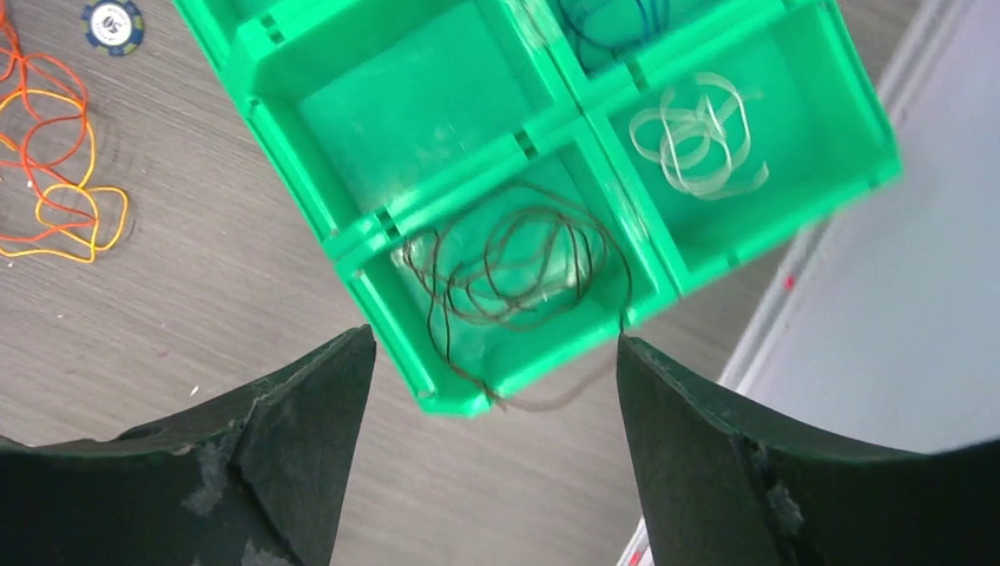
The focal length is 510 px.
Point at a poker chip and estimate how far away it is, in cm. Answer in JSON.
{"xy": [126, 26], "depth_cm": 34.6}
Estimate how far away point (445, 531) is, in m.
0.399
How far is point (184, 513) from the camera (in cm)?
6.2
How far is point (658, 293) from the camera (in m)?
0.292
